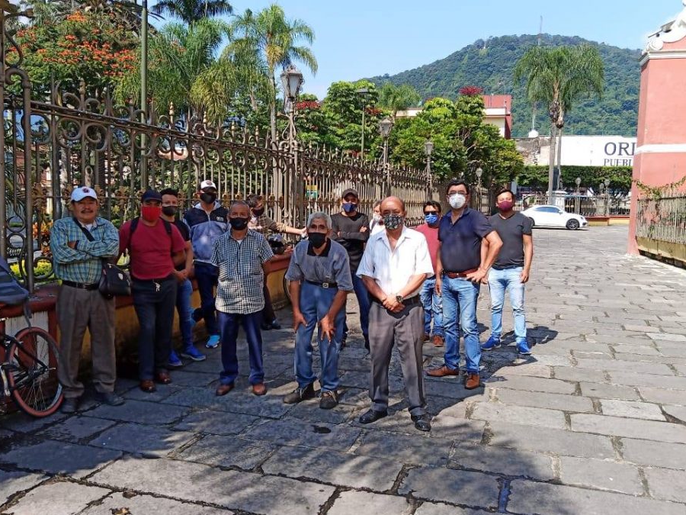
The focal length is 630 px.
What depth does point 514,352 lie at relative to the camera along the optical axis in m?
6.92

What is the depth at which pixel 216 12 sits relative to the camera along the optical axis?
38755mm

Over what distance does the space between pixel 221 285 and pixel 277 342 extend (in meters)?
2.06

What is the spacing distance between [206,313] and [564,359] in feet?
12.5

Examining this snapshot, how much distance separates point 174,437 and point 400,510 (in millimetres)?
1733

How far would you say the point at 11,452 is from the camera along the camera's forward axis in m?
3.95

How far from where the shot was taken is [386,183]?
47.2ft

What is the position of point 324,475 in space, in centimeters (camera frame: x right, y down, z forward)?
(-11, 127, 370)

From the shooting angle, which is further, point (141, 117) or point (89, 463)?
point (141, 117)

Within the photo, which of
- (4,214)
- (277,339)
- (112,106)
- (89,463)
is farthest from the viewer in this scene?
(277,339)

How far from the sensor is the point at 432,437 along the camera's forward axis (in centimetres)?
432

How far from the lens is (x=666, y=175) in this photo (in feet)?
62.0

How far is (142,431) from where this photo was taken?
4.37 m

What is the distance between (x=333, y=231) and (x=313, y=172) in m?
3.63

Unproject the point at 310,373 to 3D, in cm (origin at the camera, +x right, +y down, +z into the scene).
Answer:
(-26, 94, 512)

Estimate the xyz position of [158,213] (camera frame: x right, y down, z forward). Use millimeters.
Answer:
(-1580, -378, 5387)

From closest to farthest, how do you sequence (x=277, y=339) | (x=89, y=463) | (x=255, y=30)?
(x=89, y=463), (x=277, y=339), (x=255, y=30)

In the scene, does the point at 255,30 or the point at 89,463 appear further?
the point at 255,30

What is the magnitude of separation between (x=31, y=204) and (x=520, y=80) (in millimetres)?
43413

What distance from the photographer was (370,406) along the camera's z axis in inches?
196

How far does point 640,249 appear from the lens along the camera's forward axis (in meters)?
19.6

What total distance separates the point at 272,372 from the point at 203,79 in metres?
22.6

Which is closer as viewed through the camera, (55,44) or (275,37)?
(55,44)
